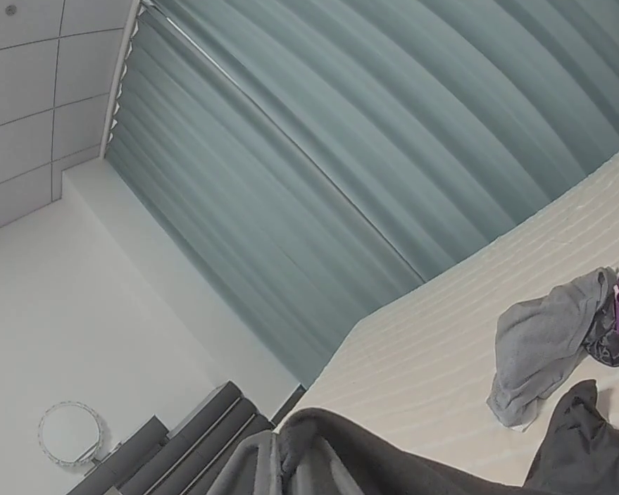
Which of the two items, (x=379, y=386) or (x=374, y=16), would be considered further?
(x=374, y=16)

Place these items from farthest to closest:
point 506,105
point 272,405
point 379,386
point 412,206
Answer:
point 272,405 → point 412,206 → point 506,105 → point 379,386

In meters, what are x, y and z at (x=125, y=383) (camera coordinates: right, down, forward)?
(-1.490, 1.121, 2.651)

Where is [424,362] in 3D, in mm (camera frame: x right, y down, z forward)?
(332, 328, 1003)

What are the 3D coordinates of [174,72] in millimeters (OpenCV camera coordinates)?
(-895, -1196, 2225)

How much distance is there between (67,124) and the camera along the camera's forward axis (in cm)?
246.6

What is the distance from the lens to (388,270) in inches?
82.35

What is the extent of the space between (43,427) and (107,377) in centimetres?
65.2

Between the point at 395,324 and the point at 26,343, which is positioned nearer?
the point at 395,324

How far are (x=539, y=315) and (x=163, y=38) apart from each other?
2.586 m

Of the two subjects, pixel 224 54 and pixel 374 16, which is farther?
pixel 224 54

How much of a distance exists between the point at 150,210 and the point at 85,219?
2.045 ft

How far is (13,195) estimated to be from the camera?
2513mm

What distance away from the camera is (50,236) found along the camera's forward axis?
2.882 m

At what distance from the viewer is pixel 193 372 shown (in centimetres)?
299.1

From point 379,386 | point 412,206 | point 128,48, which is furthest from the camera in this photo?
point 128,48

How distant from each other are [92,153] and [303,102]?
230.5cm

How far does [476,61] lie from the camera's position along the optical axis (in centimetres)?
136.7

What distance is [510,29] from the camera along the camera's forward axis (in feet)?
4.062

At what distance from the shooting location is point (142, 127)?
2.672 m

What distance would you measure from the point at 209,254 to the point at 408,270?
1656 millimetres

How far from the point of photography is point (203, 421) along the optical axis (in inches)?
100.63

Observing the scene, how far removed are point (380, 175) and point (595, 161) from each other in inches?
39.30
